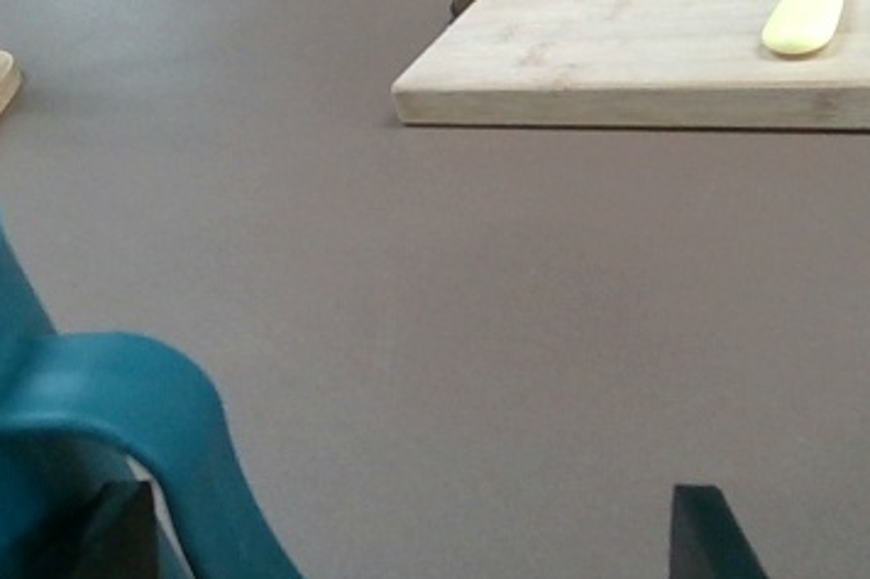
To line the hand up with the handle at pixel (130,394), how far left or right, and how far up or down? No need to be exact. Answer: left 3 cm, up 4 cm
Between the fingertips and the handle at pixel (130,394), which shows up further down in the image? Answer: the fingertips
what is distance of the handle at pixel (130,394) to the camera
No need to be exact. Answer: 12 cm
